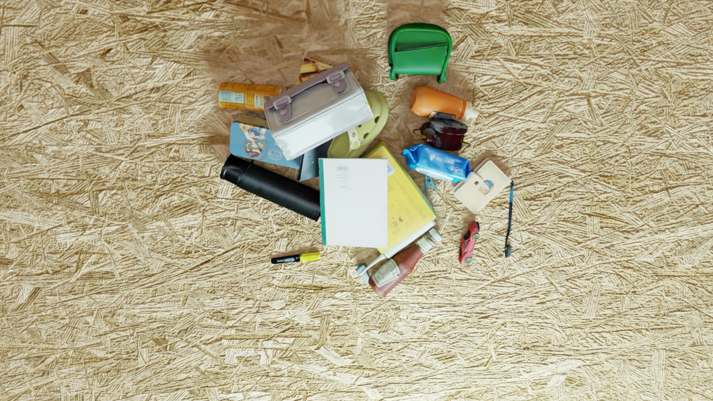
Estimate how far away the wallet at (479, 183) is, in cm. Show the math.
Edges: (462, 203), (500, 169)
True span parallel to the image plane ≈ 11.7 cm
Apparent span = sqrt((500 - 462)^2 + (203 - 169)^2) = 51 px
Focal length ≈ 510 px
Distance from the camera = focal length * true span / apparent span = 510 * 11.7 / 51 = 117.0 cm
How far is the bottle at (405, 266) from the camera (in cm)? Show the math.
Edges: (373, 289), (437, 231)
True span parallel to the image plane ≈ 20.6 cm
Apparent span = sqrt((437 - 373)^2 + (289 - 231)^2) = 86 px
Distance from the camera = focal length * true span / apparent span = 510 * 20.6 / 86 = 122.2 cm
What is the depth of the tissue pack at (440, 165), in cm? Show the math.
Edges: (402, 151), (468, 174)
True span parallel to the image plane ≈ 15.3 cm
Apparent span = sqrt((468 - 402)^2 + (174 - 151)^2) = 70 px
Distance from the camera = focal length * true span / apparent span = 510 * 15.3 / 70 = 111.5 cm
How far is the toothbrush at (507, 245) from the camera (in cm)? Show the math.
Edges: (511, 181), (508, 257)
True span parallel to the image plane ≈ 17.8 cm
Apparent span = sqrt((511 - 508)^2 + (257 - 181)^2) = 76 px
Distance from the camera = focal length * true span / apparent span = 510 * 17.8 / 76 = 119.4 cm
